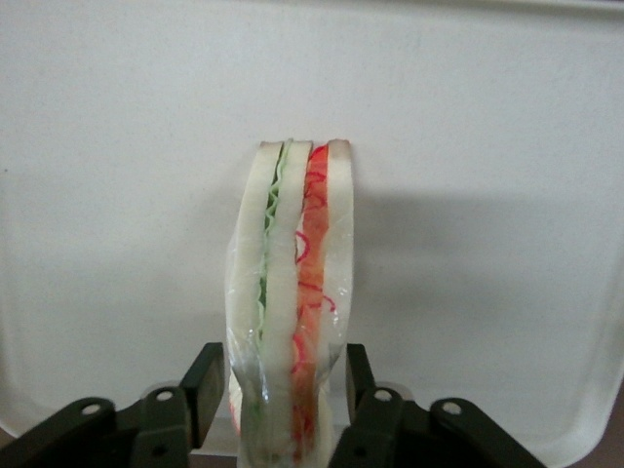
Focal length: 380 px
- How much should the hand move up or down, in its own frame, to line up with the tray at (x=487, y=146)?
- 3.7 inches up
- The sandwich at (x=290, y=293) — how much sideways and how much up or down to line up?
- 0.1 inches right, 1.4 inches up
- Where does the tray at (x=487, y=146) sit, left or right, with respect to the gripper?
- right
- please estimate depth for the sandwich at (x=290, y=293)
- 5.6 inches
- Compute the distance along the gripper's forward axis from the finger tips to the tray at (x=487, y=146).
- 1.9 inches
